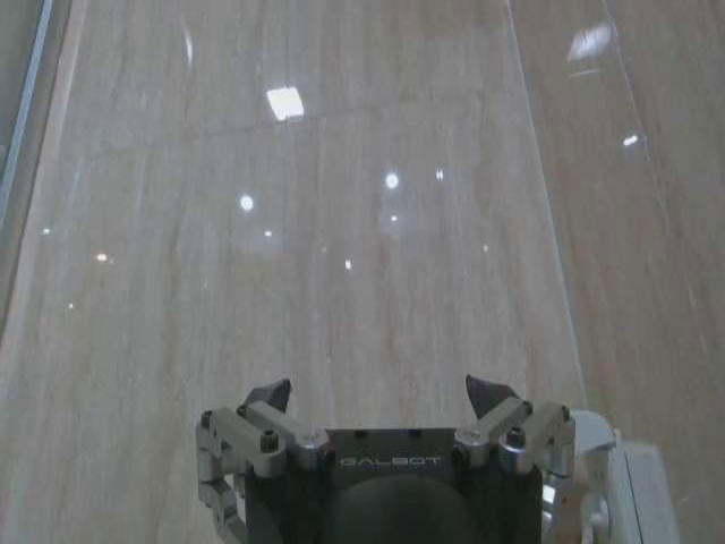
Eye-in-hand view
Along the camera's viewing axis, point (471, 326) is 60.6 cm out.
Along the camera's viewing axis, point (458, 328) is 60.8 cm out.
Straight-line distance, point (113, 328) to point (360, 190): 50.9 cm.
